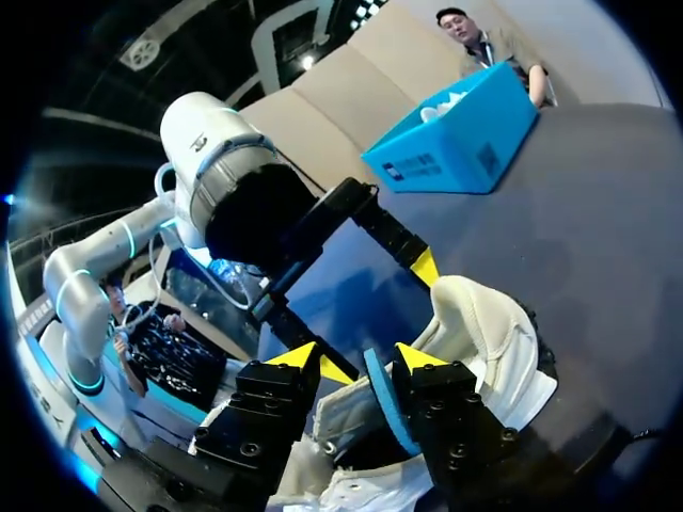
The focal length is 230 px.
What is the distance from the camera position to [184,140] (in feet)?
0.482

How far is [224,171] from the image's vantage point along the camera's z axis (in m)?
0.092

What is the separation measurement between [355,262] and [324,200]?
0.360 m

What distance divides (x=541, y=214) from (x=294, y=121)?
2086 millimetres

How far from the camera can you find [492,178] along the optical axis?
28.8cm

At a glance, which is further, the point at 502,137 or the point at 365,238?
the point at 365,238

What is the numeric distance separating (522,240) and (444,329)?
170 mm

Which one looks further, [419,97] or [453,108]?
[419,97]

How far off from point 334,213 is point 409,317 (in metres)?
0.181

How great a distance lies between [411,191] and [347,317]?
0.340 metres

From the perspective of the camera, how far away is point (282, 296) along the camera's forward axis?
0.170m

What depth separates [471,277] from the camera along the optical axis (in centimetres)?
23.7

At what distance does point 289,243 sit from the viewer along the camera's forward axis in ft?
0.508

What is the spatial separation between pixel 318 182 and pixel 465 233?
1691 millimetres

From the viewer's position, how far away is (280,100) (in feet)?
5.349

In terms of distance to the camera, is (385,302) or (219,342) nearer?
(385,302)

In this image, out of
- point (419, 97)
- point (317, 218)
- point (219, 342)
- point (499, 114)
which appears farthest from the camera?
point (219, 342)

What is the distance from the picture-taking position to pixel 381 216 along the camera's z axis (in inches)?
6.24

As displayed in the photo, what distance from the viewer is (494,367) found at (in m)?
0.081

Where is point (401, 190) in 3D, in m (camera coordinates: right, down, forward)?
(0.119, -0.190, 0.563)

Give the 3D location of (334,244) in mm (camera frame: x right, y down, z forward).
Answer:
(-71, -57, 727)

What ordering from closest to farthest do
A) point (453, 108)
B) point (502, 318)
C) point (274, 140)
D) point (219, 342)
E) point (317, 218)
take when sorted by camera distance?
point (502, 318), point (317, 218), point (453, 108), point (274, 140), point (219, 342)

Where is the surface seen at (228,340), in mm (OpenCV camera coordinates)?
(-1483, 913, 2200)
